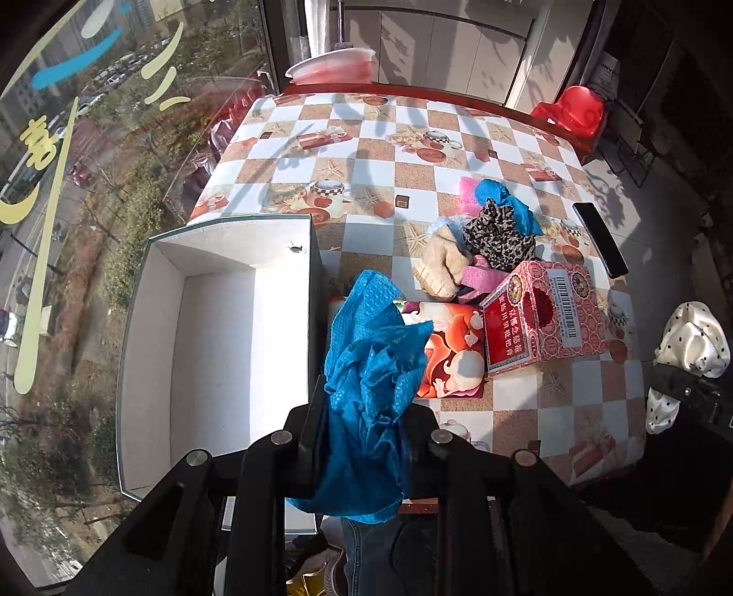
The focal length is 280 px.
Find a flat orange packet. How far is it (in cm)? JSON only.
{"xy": [451, 349], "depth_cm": 24.0}
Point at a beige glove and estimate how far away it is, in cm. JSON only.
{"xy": [442, 267], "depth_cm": 28.5}
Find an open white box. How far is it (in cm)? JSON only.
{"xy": [210, 330], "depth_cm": 31.2}
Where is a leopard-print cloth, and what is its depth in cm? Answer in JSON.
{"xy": [496, 235], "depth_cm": 28.3}
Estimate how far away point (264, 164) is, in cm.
40.9
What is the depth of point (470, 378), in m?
0.232
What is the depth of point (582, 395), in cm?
28.0
